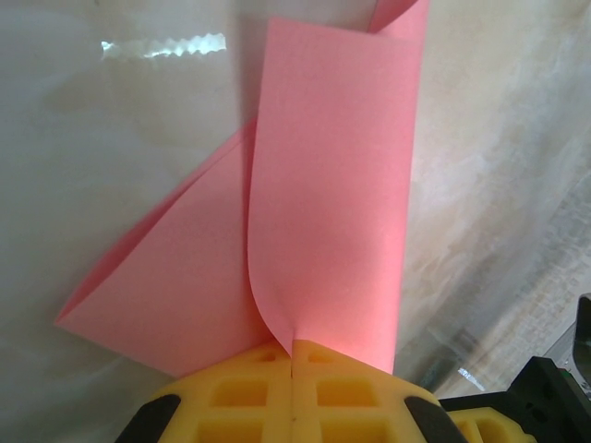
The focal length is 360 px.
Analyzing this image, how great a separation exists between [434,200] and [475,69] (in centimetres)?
3.7

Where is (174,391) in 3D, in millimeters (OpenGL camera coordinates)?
(-21, -30, -64)

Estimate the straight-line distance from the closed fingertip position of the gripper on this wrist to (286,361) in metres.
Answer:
0.018

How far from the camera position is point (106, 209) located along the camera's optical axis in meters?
0.052

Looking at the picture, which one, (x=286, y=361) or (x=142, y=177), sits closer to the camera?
(x=142, y=177)

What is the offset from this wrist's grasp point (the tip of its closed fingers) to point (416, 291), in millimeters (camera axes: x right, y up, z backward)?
(45, 10, -36)

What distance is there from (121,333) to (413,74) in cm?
7.2

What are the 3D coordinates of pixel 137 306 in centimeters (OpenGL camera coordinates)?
(-2.6, -1.4, -6.2)

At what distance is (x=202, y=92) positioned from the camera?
2.09 inches

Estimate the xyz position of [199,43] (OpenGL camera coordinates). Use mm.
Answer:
(-12, 25, -50)

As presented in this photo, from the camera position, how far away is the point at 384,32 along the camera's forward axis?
6.5cm

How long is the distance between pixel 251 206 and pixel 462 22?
6.3 centimetres

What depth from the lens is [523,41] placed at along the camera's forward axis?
0.325 ft

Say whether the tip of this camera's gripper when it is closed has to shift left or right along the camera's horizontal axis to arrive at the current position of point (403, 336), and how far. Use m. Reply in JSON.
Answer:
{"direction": "right", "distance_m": 0.043}

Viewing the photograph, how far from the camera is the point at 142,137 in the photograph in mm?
51

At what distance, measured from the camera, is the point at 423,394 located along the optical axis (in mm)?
64

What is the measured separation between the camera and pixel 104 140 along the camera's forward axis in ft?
0.158

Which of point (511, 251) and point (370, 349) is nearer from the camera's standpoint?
point (370, 349)

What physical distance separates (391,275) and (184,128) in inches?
2.44

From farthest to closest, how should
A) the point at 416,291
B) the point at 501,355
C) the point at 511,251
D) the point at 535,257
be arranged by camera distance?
the point at 501,355 → the point at 535,257 → the point at 511,251 → the point at 416,291

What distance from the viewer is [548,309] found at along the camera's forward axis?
31.4cm

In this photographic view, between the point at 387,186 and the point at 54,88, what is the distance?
6.1cm

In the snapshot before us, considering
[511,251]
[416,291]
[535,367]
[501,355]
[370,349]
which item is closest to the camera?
[370,349]

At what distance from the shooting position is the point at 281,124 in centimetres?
6.3

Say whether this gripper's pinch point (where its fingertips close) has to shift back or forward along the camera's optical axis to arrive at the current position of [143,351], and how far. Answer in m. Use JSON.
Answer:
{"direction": "back", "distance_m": 0.027}

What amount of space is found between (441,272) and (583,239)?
207 mm

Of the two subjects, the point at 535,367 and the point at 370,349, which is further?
the point at 535,367
